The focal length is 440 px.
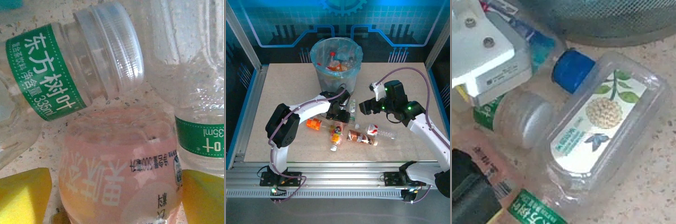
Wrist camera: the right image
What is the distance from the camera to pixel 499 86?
9.66 inches

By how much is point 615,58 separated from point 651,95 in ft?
0.128

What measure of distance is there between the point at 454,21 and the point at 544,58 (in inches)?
5.72

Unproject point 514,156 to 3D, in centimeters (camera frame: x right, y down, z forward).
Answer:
(-4.0, 3.6, 35.6)

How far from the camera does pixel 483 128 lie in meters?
0.364

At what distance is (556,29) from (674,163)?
14.3 centimetres

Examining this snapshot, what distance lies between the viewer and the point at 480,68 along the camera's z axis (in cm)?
21.6

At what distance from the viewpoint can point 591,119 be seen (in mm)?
294

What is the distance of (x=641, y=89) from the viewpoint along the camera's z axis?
29.9 centimetres

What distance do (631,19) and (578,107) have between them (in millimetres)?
90

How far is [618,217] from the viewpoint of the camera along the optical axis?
325mm

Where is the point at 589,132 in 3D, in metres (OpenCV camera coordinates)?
(0.016, 0.014, 0.291)

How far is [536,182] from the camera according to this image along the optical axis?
298mm

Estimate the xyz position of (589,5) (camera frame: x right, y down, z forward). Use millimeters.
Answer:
(19, -80, 330)

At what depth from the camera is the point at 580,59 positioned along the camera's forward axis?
335 mm

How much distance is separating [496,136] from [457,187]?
14.5cm

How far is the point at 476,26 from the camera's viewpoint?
222 millimetres
